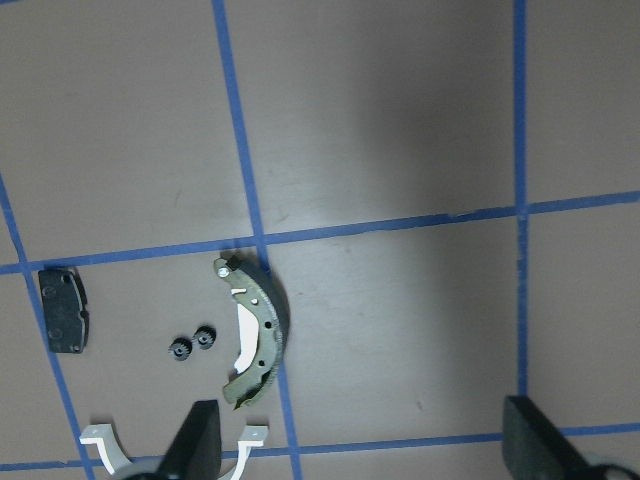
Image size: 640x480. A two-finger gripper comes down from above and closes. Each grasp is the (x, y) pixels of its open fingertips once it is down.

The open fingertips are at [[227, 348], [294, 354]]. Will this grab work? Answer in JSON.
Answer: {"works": true}

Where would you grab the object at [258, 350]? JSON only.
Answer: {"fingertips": [[230, 328], [298, 330]]}

